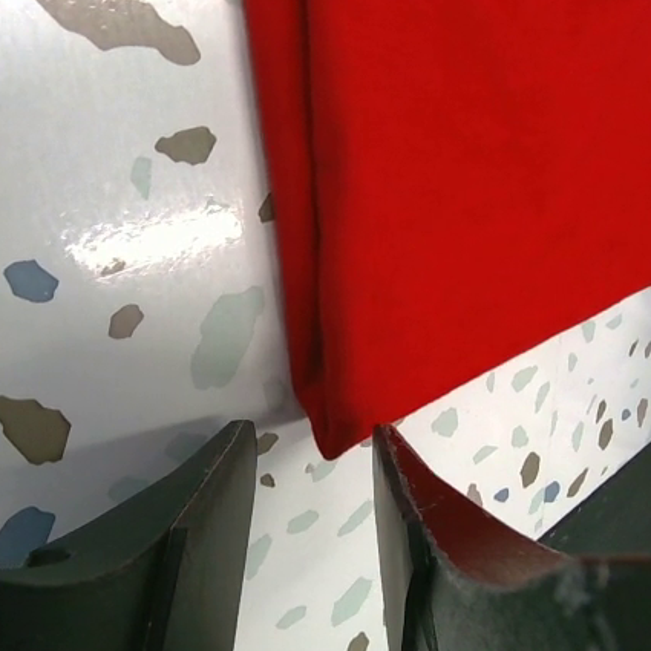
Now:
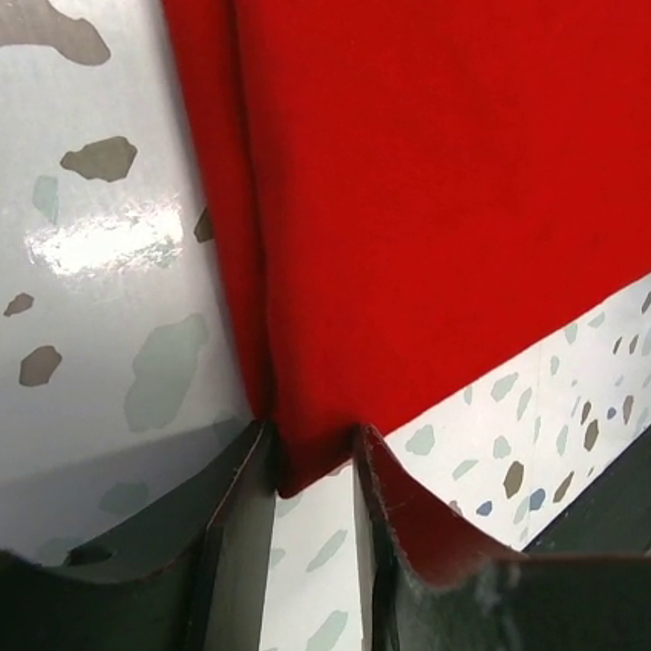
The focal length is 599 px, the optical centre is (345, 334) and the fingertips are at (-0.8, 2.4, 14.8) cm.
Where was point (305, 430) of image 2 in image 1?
[346, 398]
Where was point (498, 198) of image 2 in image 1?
[525, 198]
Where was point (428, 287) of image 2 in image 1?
[459, 274]
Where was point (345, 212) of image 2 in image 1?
[389, 201]
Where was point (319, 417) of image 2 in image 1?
[359, 387]
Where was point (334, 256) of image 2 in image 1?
[378, 240]
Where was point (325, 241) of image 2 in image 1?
[371, 226]
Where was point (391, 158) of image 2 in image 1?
[431, 156]
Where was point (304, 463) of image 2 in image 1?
[344, 428]
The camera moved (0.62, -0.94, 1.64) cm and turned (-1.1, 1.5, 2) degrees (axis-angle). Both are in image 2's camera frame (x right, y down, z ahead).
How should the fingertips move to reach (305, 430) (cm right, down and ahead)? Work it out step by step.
Same point in image 1: (346, 398)
Lens distortion: small
Without the rotation = (346, 398) rotated by (1.1, -1.5, -2) degrees = (332, 387)
Shift in y = 387 − 430 = -43 px
Pixels from centre = 387 − 334 = 53 px
Depth = (focal length × move down − pixels from centre × move ahead) ÷ shift = (599 × (-0.94) − 53 × 1.64) ÷ (-43) = (-563.06 − 86.92) ÷ (-43) = -649.98 ÷ (-43) = 15.1 cm
Right of the camera = (x − centre x) × depth ÷ focal length = (305 − 345) × 15.1 ÷ 599 = -1.0 cm
Down from the camera = (y − centre y) × depth ÷ focal length = (430 − 334) × 15.1 ÷ 599 = 2.4 cm
Offset = (right, down, depth) − fingertips = (-1.0, 2.4, 15.1) − (-0.8, 2.4, 14.8) = (-0.2, 0.0, 0.3) cm
If I closed now, would that point be between the fingertips? yes
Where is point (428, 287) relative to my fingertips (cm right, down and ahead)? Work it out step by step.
Same point in image 1: (459, 274)
Lens distortion: small
Without the rotation = (459, 274) rotated by (1.1, -1.5, -2) degrees = (441, 259)
Shift in y = 259 − 287 = -28 px
Pixels from centre = 259 − 334 = -75 px
Depth = (focal length × move down − pixels from centre × move ahead) ÷ shift = (599 × (-0.94) − (-75) × 1.64) ÷ (-28) = (-563.06 − (-123)) ÷ (-28) = -440.06 ÷ (-28) = 15.7 cm
Right of the camera = (x − centre x) × depth ÷ focal length = (428 − 345) × 15.7 ÷ 599 = 2.2 cm
Down from the camera = (y − centre y) × depth ÷ focal length = (287 − 334) × 15.7 ÷ 599 = -1.2 cm
Offset = (right, down, depth) − fingertips = (2.2, -1.2, 15.7) − (-0.8, 2.4, 14.8) = (3.0, -3.6, 0.9) cm
If I closed now, would that point be between the fingertips? no
